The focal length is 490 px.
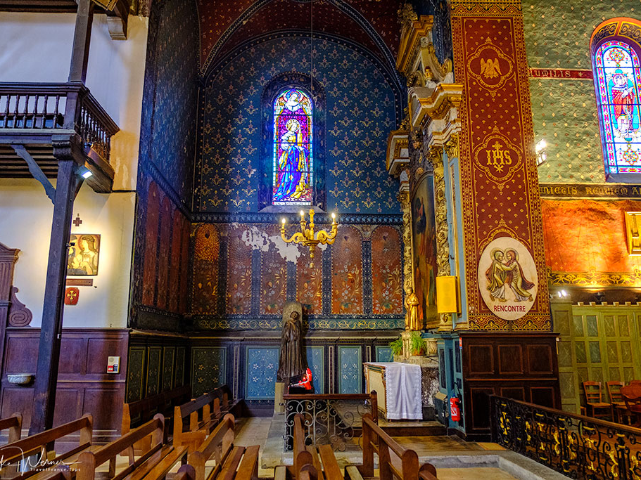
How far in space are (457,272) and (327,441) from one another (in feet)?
12.4

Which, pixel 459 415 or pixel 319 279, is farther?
pixel 319 279

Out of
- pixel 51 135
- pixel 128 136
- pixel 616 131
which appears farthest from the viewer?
pixel 616 131

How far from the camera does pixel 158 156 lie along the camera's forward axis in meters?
10.4

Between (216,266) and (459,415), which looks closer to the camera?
(459,415)

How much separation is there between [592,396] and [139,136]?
34.3 ft

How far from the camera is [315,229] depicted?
13.5 m

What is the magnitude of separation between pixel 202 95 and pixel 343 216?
5.35 m

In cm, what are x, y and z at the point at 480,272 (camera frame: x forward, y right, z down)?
(872, 284, 58)

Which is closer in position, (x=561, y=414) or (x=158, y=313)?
(x=561, y=414)

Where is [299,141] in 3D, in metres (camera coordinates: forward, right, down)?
(14.39, -0.62, -2.89)

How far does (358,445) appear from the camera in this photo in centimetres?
753

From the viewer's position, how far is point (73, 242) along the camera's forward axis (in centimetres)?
884

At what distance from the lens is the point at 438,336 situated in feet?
31.4

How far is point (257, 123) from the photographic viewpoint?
14.2 meters

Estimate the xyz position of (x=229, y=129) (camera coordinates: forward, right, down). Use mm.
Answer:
(14103, -2608, -3173)

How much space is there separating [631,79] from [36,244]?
13.9m

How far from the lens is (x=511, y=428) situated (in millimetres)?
7396

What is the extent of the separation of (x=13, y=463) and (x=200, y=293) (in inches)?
284

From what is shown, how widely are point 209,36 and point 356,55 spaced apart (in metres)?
4.32

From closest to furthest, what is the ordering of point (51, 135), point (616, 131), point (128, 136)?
point (51, 135) < point (128, 136) < point (616, 131)

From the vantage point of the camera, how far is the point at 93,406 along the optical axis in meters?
8.16

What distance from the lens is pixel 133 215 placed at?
8918mm
